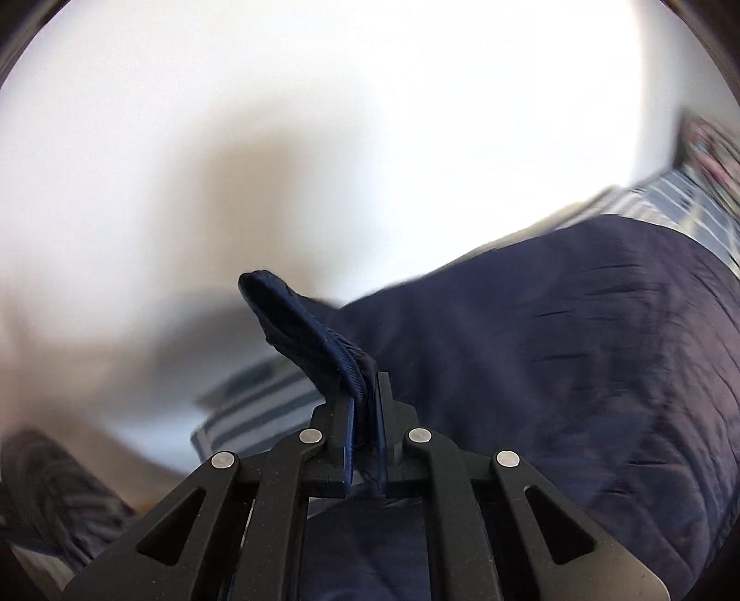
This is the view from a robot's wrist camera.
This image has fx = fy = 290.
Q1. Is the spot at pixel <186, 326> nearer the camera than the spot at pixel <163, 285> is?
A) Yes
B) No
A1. B

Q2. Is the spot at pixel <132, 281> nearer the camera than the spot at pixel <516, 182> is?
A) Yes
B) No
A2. A

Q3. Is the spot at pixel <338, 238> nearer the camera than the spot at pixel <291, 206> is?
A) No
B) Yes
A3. A

